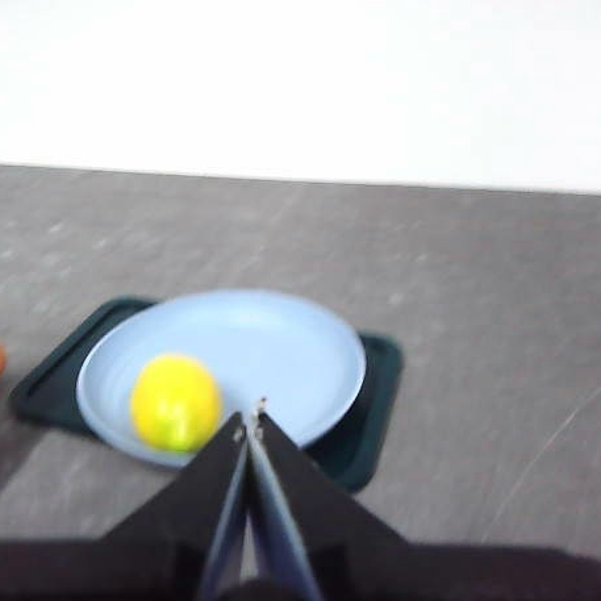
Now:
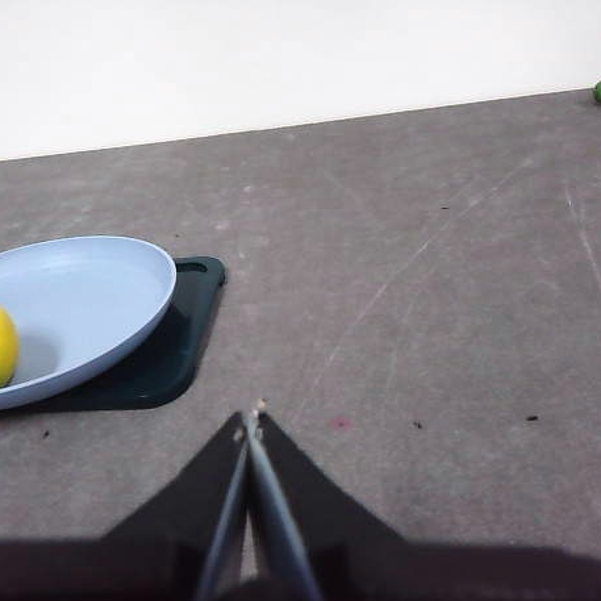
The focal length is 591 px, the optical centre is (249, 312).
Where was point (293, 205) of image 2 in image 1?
[472, 290]
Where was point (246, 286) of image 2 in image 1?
[424, 377]
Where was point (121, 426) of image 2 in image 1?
hidden
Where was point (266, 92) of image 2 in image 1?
[449, 152]
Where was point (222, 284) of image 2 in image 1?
[400, 371]
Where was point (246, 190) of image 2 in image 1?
[421, 259]
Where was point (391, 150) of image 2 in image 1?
[578, 241]
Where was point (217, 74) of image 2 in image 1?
[404, 127]
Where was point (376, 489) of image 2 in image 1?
out of view
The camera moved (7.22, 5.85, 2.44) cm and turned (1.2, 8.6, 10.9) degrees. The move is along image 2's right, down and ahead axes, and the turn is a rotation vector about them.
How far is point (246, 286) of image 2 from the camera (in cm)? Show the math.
Match in image 1: (424, 377)
Lens distortion: small
With the camera's turn undone = (424, 377) rotated by (-1.2, -8.6, -10.9) degrees = (342, 362)
Parallax in x = 342 - 246 = 96 px
Pixels from centre = 342 - 249 = 93 px
Depth = (focal length · move right - pixels from centre · move ahead) / parallax = (591 · 7.22 - 93 · 2.44) / 96 = (4267.02 - 226.92) / 96 = 4040.1 / 96 = 42.1 cm
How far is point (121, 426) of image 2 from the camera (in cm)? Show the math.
Match in image 1: hidden, so can't triangulate
Depth by eye ≈ 32.3 cm
